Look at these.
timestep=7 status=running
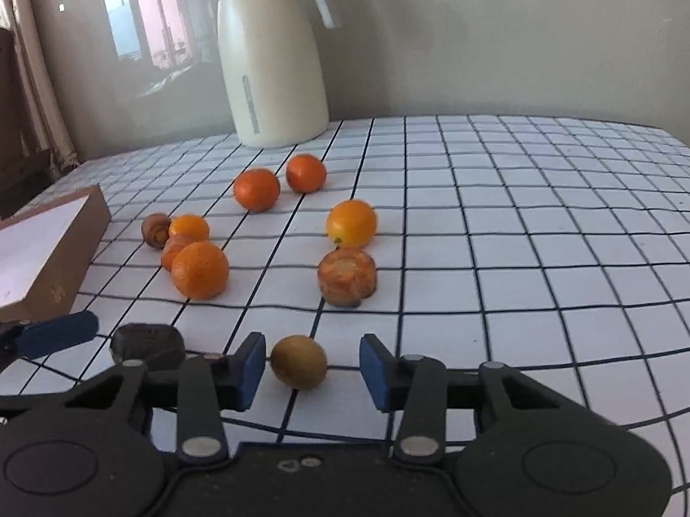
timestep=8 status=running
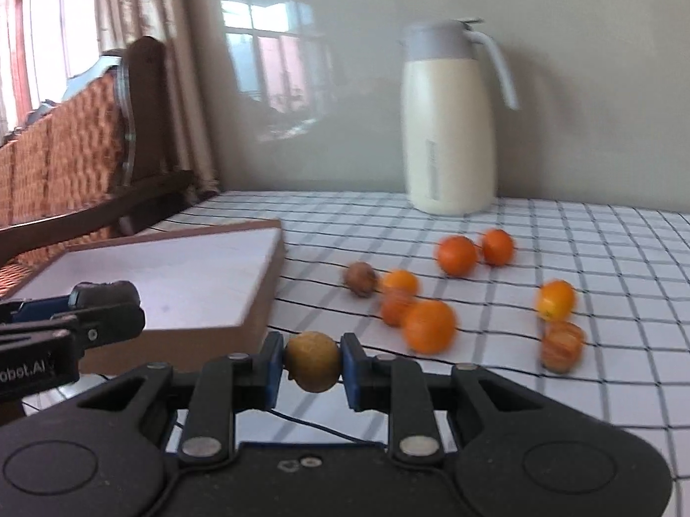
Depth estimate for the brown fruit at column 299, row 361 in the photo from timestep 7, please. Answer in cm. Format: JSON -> {"result_cm": 15.9}
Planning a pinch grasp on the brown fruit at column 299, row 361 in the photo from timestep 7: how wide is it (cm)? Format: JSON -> {"result_cm": 2.7}
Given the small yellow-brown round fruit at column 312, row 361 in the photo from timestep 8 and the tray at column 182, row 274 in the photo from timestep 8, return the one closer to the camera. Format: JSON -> {"result": "small yellow-brown round fruit"}
